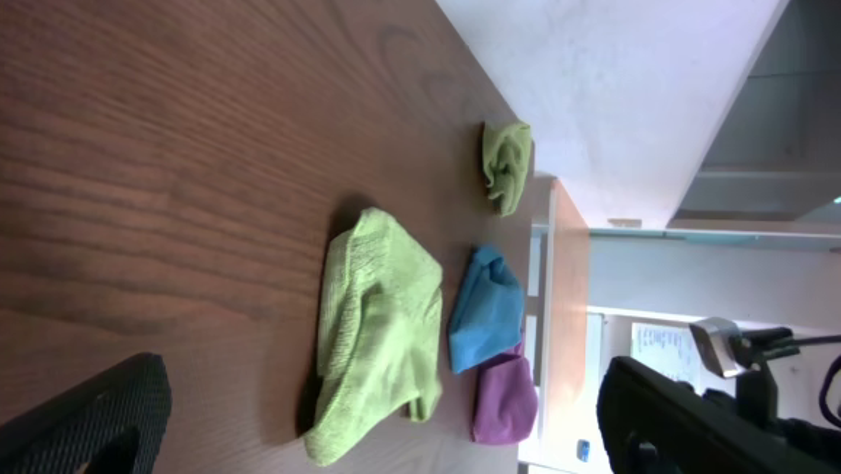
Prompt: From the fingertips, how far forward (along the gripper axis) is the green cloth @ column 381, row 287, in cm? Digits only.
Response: 25.9

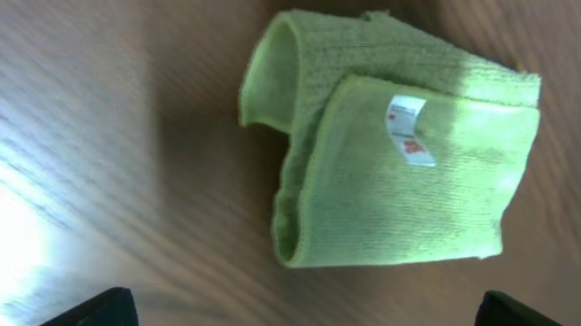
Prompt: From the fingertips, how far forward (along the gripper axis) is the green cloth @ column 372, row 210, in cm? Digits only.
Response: 8.8

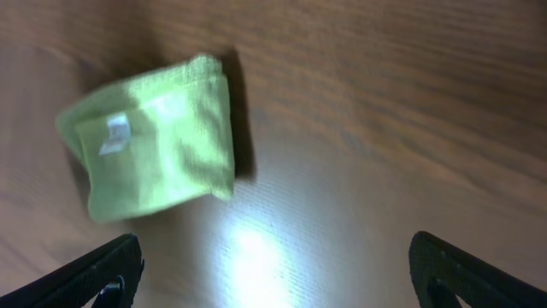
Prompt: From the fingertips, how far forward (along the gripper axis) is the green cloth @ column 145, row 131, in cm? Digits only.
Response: 15.0

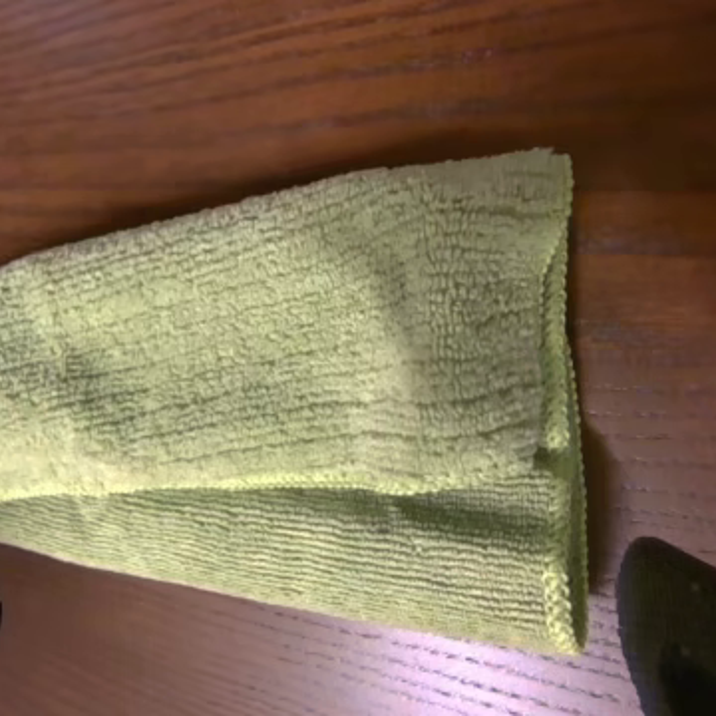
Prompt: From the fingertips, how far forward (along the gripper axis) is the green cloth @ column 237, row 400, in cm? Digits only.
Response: 7.5

